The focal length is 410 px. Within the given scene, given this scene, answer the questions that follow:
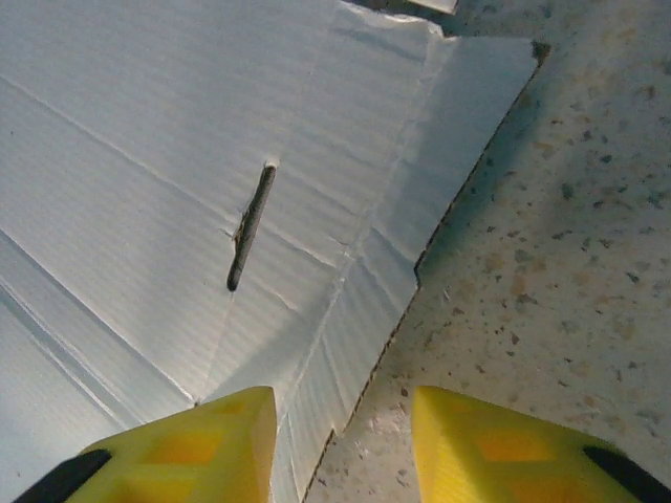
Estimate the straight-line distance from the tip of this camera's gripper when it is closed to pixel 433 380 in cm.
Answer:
2.4

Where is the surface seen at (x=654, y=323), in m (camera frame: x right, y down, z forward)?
(0.061, 0.013, 0.079)

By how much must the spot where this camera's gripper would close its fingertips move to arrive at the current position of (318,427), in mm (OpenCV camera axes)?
(-7, 14, 24)

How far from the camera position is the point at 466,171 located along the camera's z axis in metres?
0.091

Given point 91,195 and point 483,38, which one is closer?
point 483,38

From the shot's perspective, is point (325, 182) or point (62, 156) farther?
point (62, 156)

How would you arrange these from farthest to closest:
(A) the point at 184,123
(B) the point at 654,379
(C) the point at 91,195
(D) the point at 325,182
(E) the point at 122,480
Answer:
1. (C) the point at 91,195
2. (A) the point at 184,123
3. (D) the point at 325,182
4. (B) the point at 654,379
5. (E) the point at 122,480

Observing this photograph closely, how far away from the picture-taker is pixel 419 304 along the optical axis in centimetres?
10.0

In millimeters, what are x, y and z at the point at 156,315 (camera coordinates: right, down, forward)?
(-63, 21, 143)

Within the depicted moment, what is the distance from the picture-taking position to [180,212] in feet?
0.435

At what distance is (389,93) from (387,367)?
0.222 feet

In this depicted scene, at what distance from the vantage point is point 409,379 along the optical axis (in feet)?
0.338

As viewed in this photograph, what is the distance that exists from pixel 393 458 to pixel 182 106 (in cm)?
12.0

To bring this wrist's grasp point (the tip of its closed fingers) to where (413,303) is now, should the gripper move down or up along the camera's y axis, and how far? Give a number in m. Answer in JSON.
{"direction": "up", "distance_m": 0.023}

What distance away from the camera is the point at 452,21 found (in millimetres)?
89

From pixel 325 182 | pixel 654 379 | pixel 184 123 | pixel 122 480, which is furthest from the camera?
pixel 184 123

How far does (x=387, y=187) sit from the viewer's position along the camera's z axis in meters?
0.100

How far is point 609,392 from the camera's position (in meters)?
0.083

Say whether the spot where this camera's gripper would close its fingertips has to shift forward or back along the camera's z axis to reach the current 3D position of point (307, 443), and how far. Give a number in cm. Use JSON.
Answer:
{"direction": "forward", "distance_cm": 2.6}

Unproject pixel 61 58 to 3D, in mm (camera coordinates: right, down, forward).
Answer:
(-104, -74, 152)

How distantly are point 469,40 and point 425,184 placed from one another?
32mm

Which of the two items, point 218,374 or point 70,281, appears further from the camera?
point 70,281

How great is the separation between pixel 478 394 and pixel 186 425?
6.4 cm

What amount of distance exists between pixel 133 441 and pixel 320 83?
0.089 metres

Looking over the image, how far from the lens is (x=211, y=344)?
133 mm

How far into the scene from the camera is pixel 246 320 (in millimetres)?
125

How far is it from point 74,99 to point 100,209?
4.2 centimetres
